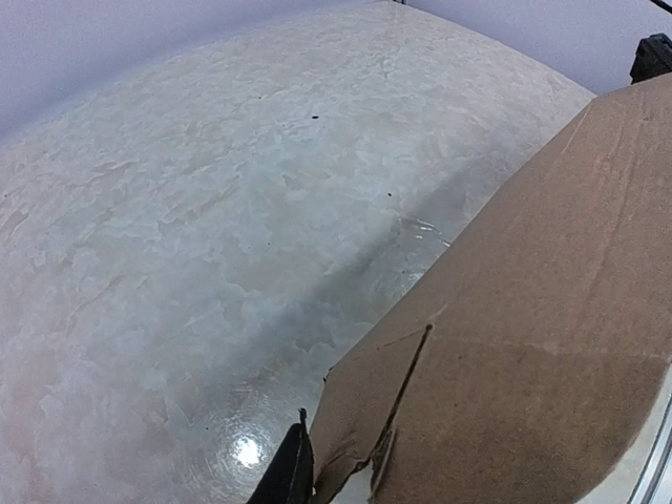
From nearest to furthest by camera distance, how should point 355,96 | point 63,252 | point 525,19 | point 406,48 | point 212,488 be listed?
point 212,488 → point 63,252 → point 355,96 → point 406,48 → point 525,19

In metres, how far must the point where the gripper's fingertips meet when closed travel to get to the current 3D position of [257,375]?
0.122

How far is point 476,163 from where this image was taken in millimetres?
331

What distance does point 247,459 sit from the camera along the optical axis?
0.175 m

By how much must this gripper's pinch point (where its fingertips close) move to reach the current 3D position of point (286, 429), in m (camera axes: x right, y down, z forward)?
(-0.029, 0.046, 0.092)

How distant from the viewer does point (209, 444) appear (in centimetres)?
17.8

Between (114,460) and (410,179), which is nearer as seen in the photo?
(114,460)

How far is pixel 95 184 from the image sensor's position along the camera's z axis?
29.8cm

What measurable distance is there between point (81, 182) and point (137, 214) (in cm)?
9.5

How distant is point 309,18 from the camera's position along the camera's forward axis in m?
0.568

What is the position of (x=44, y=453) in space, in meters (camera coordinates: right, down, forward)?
(-0.184, 0.126, 0.157)

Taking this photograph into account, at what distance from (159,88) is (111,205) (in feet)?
0.692

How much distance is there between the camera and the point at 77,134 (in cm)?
34.9

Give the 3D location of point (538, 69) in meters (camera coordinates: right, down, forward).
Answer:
(0.335, -0.304, 0.504)

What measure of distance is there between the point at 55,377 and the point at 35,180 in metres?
0.241

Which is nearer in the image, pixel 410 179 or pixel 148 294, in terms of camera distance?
pixel 148 294

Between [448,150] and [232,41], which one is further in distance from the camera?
[232,41]

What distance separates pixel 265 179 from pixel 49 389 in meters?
0.234

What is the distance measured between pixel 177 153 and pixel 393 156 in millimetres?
203

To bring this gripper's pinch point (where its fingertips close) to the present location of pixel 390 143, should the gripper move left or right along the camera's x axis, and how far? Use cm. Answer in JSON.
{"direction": "right", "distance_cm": 4.9}

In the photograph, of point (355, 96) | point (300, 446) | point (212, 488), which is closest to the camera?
point (300, 446)

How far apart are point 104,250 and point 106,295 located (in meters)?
0.044

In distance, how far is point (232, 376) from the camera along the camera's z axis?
20.4 cm

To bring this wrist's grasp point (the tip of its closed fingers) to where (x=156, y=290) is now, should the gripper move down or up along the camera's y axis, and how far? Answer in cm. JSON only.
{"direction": "up", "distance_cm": 2.5}

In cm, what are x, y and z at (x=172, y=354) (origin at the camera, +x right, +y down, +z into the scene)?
(-10.2, 6.3, 20.9)

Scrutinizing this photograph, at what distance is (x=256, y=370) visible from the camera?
20.7 cm

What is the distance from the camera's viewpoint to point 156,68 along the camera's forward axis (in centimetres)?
44.3
